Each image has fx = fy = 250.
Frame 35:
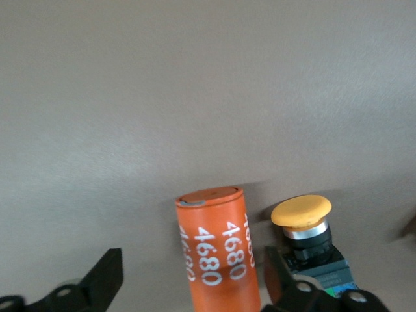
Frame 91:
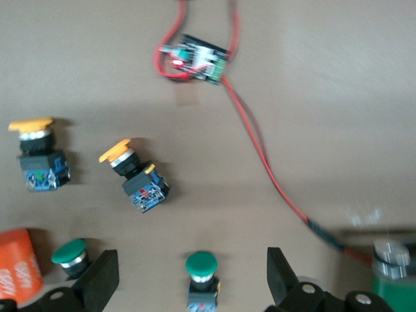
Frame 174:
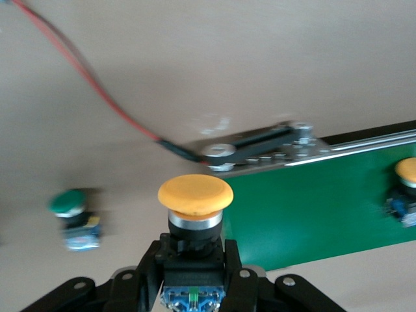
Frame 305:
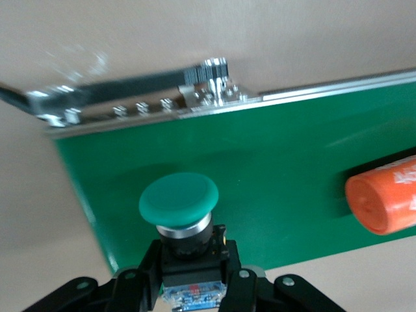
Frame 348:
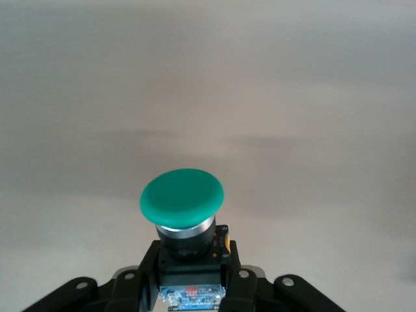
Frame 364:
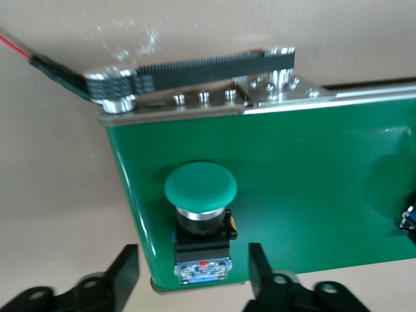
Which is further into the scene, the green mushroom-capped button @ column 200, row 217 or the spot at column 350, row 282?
Comparing the green mushroom-capped button @ column 200, row 217 with the spot at column 350, row 282, the object at greater depth is the spot at column 350, row 282.
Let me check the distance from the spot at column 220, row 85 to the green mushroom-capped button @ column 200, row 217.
The segment joining the spot at column 220, row 85 and the green mushroom-capped button @ column 200, row 217 has a length of 0.099m.
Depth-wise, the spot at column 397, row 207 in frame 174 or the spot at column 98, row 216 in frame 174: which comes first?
The nearer to the camera, of the spot at column 397, row 207 in frame 174 and the spot at column 98, row 216 in frame 174, is the spot at column 397, row 207 in frame 174.
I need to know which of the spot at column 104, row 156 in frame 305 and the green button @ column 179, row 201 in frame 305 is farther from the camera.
Between the spot at column 104, row 156 in frame 305 and the green button @ column 179, row 201 in frame 305, the object deeper in the scene is the spot at column 104, row 156 in frame 305.
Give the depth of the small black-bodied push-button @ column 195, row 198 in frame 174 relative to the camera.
The camera is separated from the small black-bodied push-button @ column 195, row 198 in frame 174 by 0.126m.
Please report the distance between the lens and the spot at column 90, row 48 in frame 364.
Relative to the camera, the spot at column 90, row 48 in frame 364 sits at a depth of 0.178m.
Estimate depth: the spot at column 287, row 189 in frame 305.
From the lens, the spot at column 287, row 189 in frame 305 is about 0.190m away.
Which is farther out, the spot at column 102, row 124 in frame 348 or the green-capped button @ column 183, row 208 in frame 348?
Comparing the green-capped button @ column 183, row 208 in frame 348 and the spot at column 102, row 124 in frame 348, the more distant object is the spot at column 102, row 124 in frame 348.
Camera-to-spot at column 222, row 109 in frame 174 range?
The spot at column 222, row 109 in frame 174 has a depth from the camera of 0.300m.
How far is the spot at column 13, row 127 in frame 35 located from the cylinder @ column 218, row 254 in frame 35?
The segment joining the spot at column 13, row 127 in frame 35 and the cylinder @ column 218, row 254 in frame 35 has a length of 0.190m.
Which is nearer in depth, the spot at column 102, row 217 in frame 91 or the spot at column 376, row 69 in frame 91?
Of the spot at column 102, row 217 in frame 91 and the spot at column 376, row 69 in frame 91, the camera is closer to the spot at column 376, row 69 in frame 91.
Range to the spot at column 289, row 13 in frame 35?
The estimated depth of the spot at column 289, row 13 in frame 35 from the camera is 0.177m.
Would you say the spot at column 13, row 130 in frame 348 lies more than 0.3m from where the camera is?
Nope.
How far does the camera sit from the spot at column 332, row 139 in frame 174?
Looking through the camera, the spot at column 332, row 139 in frame 174 is about 0.335m away.
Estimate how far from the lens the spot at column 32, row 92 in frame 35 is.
From where the picture was taken, the spot at column 32, row 92 in frame 35 is about 0.198m away.
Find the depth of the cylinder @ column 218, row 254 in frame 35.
The distance between the lens and the cylinder @ column 218, row 254 in frame 35 is 0.148m.
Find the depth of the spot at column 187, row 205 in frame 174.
The spot at column 187, row 205 in frame 174 is at a depth of 0.123m.
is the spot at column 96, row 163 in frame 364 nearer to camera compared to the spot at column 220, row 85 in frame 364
Nope.
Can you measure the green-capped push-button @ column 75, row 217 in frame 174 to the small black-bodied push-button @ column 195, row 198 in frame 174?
The Euclidean distance from the green-capped push-button @ column 75, row 217 in frame 174 to the small black-bodied push-button @ column 195, row 198 in frame 174 measures 0.246m.
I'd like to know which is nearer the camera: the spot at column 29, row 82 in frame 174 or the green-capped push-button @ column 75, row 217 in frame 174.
The nearer to the camera, of the spot at column 29, row 82 in frame 174 and the green-capped push-button @ column 75, row 217 in frame 174, is the spot at column 29, row 82 in frame 174.
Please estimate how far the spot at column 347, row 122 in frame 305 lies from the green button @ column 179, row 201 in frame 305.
The direct distance between the spot at column 347, row 122 in frame 305 and the green button @ column 179, row 201 in frame 305 works out to 0.132m.
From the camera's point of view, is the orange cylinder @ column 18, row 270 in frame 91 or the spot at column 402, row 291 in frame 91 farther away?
Ranking the spot at column 402, row 291 in frame 91 and the orange cylinder @ column 18, row 270 in frame 91 by depth, the farther comes out as the orange cylinder @ column 18, row 270 in frame 91.
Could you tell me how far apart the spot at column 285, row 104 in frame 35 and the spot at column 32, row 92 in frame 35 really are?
The spot at column 285, row 104 in frame 35 and the spot at column 32, row 92 in frame 35 are 0.196m apart.
